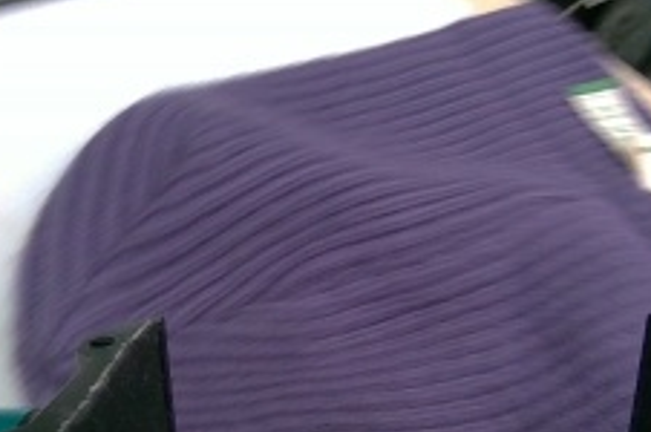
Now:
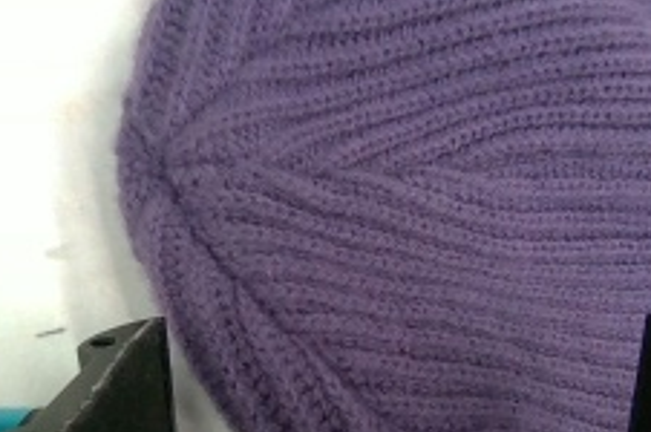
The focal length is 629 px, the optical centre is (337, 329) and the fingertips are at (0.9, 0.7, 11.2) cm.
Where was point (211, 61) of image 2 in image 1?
[67, 286]
